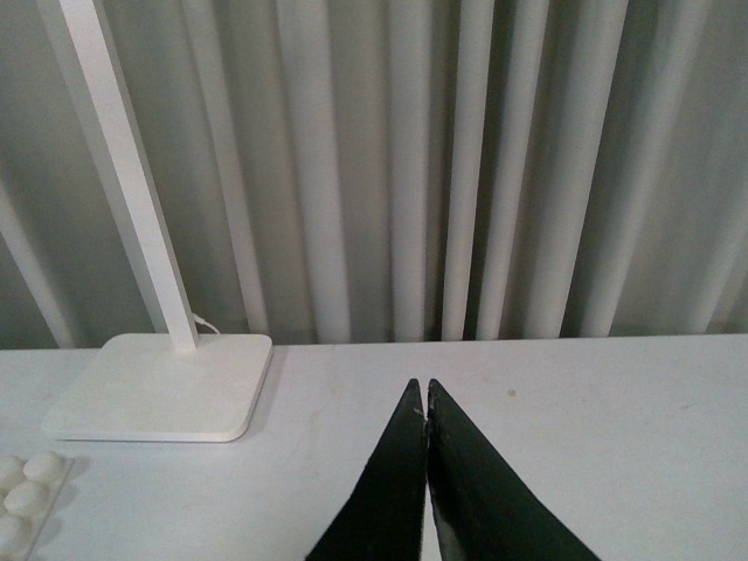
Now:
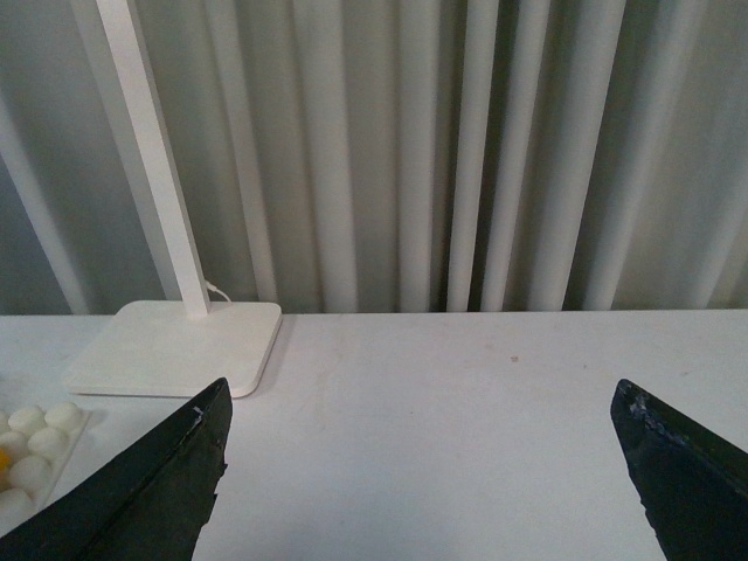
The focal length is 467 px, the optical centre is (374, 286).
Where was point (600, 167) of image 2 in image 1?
[598, 190]
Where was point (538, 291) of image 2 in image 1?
[535, 314]
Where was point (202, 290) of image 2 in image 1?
[190, 323]
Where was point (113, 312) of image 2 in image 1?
[98, 345]
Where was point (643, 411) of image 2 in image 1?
on the gripper
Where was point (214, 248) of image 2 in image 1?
[201, 275]
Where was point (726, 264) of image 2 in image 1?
[726, 285]
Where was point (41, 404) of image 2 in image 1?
[20, 454]
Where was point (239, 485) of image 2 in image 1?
[223, 541]
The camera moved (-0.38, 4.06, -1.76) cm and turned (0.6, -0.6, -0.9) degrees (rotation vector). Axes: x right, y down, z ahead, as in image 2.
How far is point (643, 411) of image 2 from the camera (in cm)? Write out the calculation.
In image 1: it moves with the camera, so can't triangulate
Depth by eye ≈ 8.8 cm
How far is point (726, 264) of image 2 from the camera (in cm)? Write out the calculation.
In image 1: (726, 285)
Lens distortion: small
Without the rotation = (726, 285) rotated by (-0.6, 0.6, 0.9) degrees = (734, 296)
Disparity in y = 296 − 264 = 32 px
Pixels from centre = 296 − 286 = 10 px
Depth = (focal length × move down − pixels from centre × move ahead) / disparity = (467 × 4.06 − 10 × (-1.76)) / 32 = (1896.02 − (-17.6)) / 32 = 1913.62 / 32 = 59.8 cm
